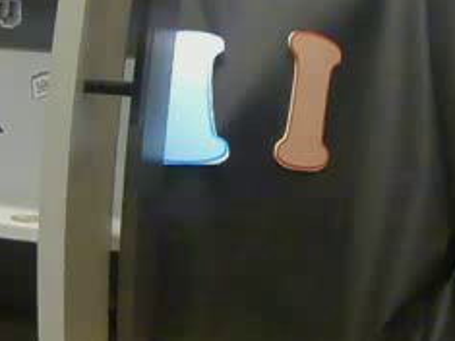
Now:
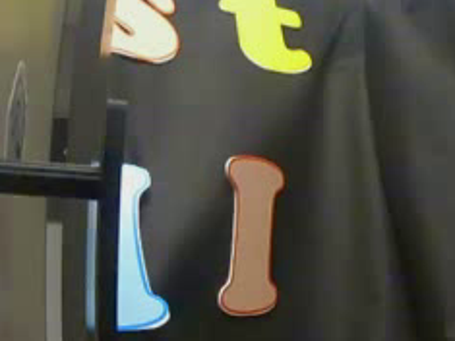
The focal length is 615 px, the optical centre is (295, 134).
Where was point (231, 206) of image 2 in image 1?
[291, 73]
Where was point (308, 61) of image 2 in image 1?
out of view
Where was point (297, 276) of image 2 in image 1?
[348, 143]
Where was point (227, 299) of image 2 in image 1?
[283, 152]
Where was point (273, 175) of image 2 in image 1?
[331, 51]
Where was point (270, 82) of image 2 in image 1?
out of view
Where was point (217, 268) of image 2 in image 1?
[276, 124]
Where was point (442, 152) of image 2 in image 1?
out of view
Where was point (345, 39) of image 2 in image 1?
out of view
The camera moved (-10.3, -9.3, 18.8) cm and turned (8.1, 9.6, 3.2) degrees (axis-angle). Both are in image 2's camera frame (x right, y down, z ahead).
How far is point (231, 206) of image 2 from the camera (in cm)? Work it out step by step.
Same point in image 1: (291, 73)
Lens distortion: too large to triangulate
Depth by eye: about 103.0 cm
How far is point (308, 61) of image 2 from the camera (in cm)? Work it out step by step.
Same point in image 1: out of view, so can't triangulate
Depth by eye: about 124.1 cm
